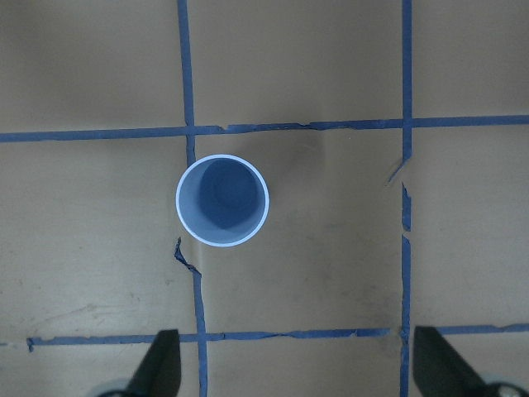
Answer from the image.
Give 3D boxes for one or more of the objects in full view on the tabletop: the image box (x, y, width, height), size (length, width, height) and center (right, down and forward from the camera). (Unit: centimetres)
blue plastic cup: [175, 154, 94, 92], [7.9, 7.2, 9.4], [-3.6, -0.1, 37.6] cm

